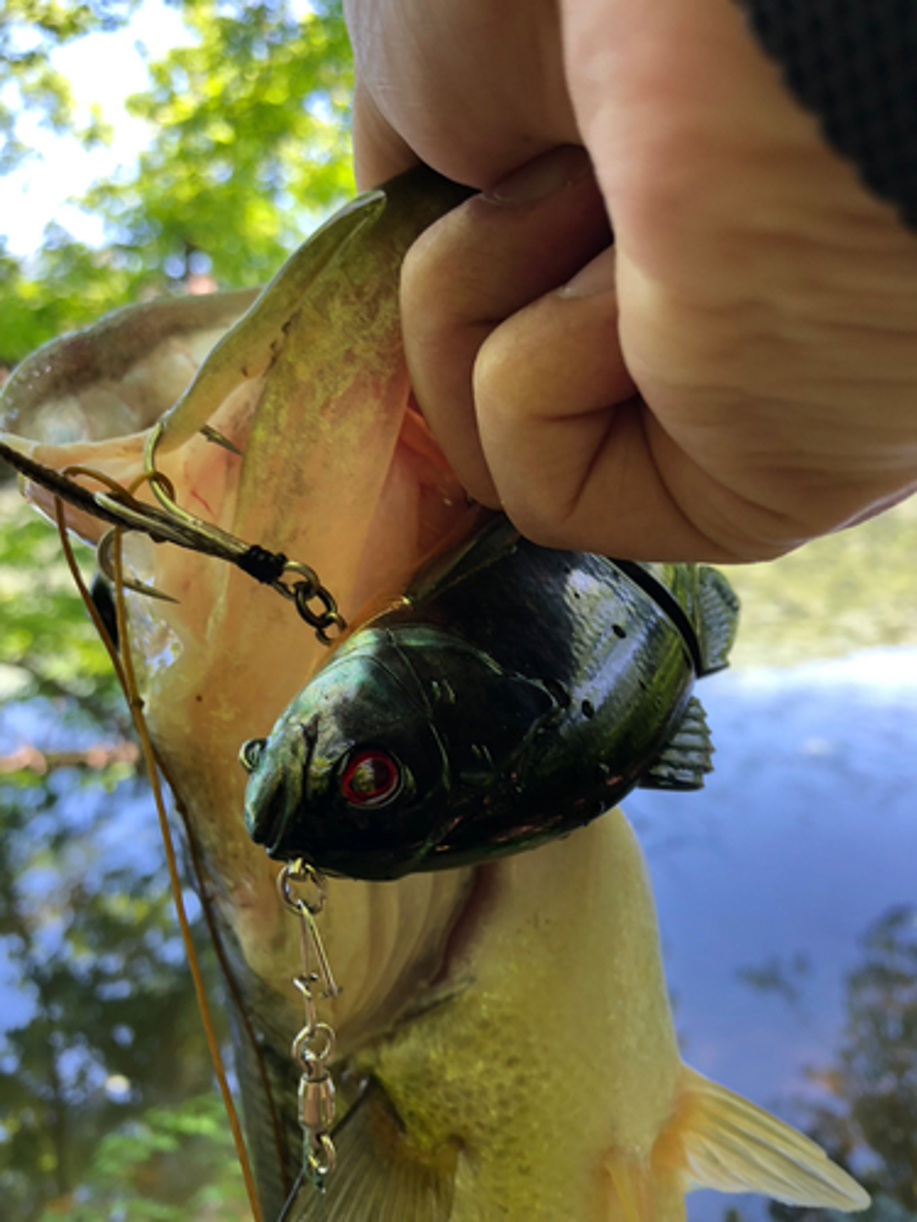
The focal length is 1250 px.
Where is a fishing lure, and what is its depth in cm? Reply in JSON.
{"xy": [495, 712], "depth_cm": 17.2}
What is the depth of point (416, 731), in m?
0.168
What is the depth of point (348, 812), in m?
0.168
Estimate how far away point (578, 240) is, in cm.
15.9
